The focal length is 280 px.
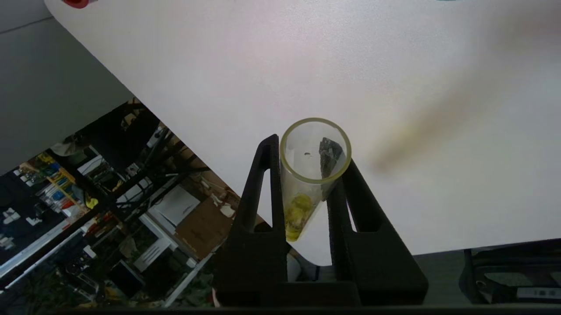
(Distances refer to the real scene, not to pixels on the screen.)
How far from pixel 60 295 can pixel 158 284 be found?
1048mm

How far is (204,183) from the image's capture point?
2619 millimetres

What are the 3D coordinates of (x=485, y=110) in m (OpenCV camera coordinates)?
(0.130, -0.028, 0.174)

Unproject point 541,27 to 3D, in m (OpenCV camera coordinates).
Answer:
(0.130, -0.063, 0.138)

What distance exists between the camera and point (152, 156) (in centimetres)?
133.1

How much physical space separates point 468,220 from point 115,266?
2.782 m

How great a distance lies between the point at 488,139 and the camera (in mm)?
184

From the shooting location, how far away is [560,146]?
0.163 m

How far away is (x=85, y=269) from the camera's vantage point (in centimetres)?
217.6

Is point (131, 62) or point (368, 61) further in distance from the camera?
point (131, 62)

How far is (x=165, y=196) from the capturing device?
263.6cm

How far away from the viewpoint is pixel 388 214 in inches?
11.17

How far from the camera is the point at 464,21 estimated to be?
0.154 meters

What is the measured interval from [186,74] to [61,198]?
2.075 m

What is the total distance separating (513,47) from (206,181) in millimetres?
2554

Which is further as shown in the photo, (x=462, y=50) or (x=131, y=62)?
(x=131, y=62)

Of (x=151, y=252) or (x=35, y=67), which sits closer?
(x=35, y=67)

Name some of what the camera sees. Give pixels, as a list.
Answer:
- yellow tube (309,175)
